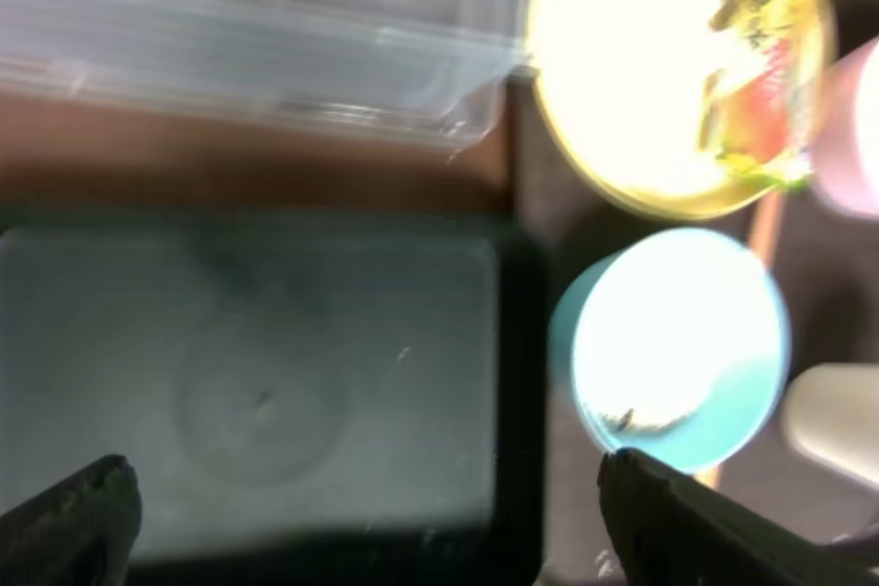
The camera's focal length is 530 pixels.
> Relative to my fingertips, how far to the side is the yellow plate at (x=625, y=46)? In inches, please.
right by 5.8 inches
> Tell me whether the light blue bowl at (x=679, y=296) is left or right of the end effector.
right
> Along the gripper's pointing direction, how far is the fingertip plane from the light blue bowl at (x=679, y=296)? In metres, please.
~0.200 metres
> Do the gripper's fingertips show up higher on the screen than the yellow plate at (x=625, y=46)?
no
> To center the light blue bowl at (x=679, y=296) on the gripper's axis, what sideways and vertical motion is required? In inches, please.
right by 7.1 inches; down by 2.5 inches
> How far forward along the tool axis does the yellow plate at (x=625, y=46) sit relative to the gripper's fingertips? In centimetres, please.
~25.7 centimetres
